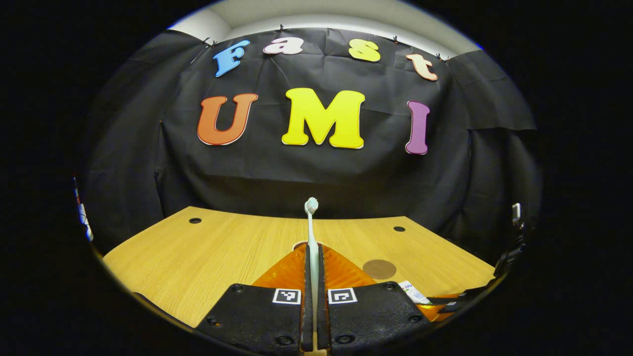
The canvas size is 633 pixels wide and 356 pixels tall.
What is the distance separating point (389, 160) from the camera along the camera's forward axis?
62.7 cm

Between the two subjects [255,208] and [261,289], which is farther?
[255,208]

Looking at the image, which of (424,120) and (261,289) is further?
(424,120)

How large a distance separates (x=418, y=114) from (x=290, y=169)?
683mm

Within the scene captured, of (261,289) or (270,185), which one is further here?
(270,185)

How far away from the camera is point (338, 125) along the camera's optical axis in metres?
0.605

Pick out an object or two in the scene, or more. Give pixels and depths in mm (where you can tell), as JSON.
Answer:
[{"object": "white toothbrush", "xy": [311, 223]}, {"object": "coaster", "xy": [379, 269], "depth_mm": 323}, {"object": "tube", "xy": [421, 299]}]

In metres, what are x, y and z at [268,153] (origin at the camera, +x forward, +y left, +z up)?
(0.610, 0.189, 0.134)

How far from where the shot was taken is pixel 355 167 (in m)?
0.631

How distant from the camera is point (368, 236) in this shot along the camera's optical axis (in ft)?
1.682

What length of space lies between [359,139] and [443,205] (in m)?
0.596

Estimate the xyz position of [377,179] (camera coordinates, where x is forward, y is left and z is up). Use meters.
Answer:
(0.646, -0.268, 0.014)

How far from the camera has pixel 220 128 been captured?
0.568 m

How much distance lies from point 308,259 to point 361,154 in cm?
58.3

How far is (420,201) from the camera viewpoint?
0.670 meters

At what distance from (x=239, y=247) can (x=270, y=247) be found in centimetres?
9.3

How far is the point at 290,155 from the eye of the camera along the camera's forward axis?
24.34 inches

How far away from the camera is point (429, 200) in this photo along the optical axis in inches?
25.63
